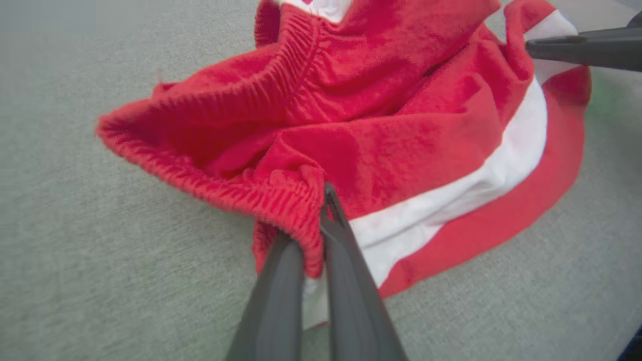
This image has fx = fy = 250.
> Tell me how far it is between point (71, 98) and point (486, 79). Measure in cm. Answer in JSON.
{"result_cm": 26.4}
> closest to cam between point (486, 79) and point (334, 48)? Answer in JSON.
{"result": "point (334, 48)"}
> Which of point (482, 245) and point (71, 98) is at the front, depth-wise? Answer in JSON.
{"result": "point (482, 245)"}
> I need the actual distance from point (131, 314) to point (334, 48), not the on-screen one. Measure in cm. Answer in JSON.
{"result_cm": 14.6}
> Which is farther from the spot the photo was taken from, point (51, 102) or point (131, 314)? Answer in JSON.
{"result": "point (51, 102)"}
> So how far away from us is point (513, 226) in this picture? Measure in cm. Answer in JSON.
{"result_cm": 12.8}
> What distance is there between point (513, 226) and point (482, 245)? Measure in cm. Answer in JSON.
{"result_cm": 2.4}
